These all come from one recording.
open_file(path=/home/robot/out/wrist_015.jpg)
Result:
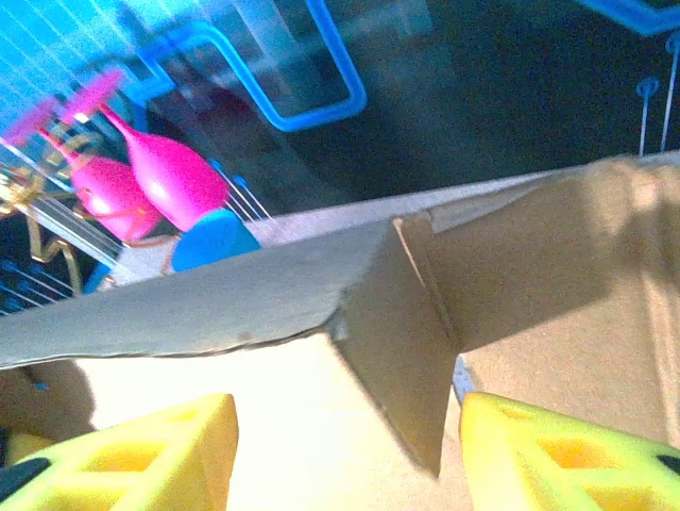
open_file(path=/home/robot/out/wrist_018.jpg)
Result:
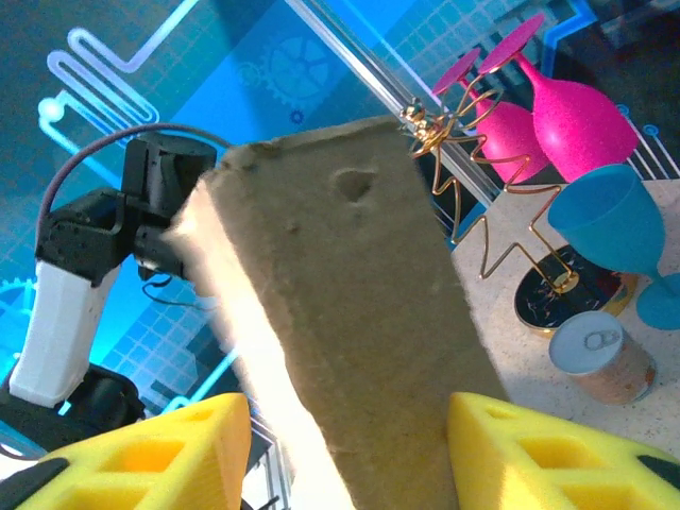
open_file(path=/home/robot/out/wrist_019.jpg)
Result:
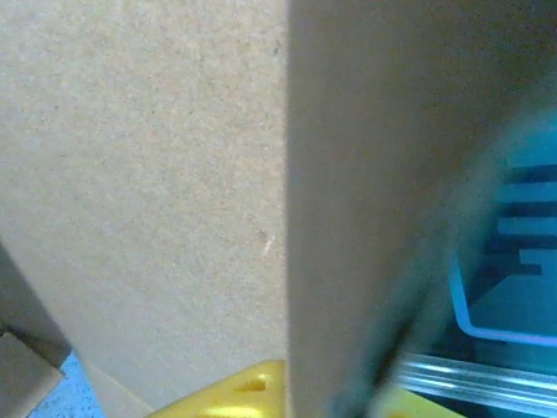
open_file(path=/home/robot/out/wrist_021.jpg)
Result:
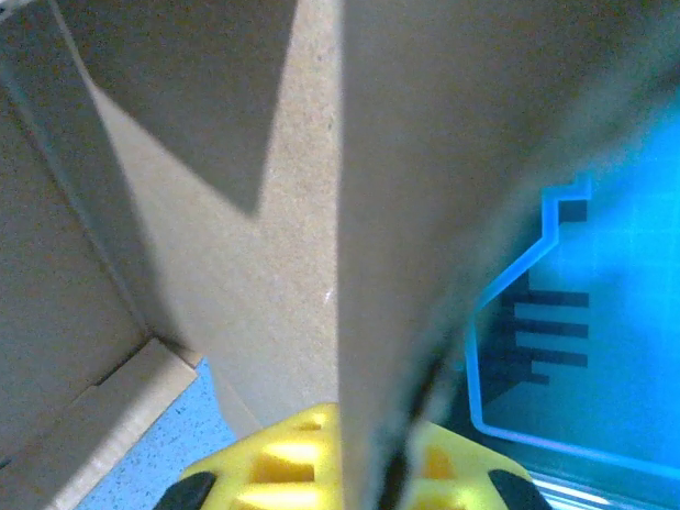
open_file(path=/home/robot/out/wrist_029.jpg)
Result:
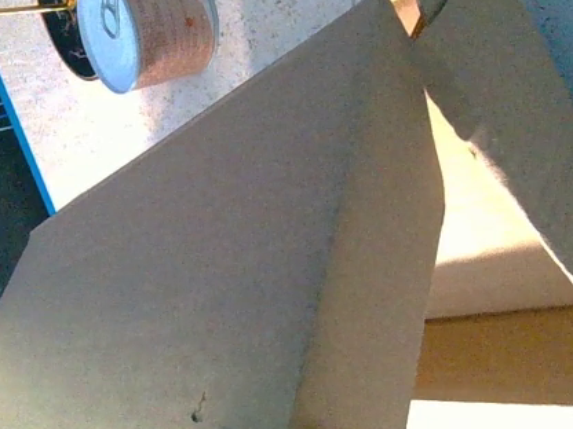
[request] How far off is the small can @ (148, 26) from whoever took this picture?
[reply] around 0.328 metres
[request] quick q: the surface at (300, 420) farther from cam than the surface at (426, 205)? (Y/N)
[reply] N
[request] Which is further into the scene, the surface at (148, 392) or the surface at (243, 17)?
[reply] the surface at (243, 17)
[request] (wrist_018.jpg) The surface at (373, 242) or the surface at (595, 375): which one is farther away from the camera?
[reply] the surface at (595, 375)
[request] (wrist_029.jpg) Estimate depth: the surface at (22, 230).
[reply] around 0.804 metres
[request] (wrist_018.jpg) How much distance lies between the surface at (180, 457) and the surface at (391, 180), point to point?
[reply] around 0.070 metres
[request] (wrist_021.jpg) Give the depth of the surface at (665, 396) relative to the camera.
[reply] around 0.498 metres
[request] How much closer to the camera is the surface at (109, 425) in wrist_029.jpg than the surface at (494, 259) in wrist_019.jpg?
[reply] 0.450 metres
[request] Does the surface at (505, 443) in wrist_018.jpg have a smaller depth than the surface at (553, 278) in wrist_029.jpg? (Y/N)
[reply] Y
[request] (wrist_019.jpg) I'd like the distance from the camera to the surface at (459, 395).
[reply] around 0.666 metres
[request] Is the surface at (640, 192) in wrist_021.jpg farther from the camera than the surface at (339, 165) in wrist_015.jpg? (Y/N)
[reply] N
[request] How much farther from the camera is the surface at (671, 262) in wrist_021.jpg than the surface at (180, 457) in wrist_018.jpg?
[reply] 0.380 metres
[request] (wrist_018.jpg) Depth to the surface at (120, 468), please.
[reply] around 0.069 metres
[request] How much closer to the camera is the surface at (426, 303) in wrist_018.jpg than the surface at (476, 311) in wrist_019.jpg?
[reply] 0.529 metres
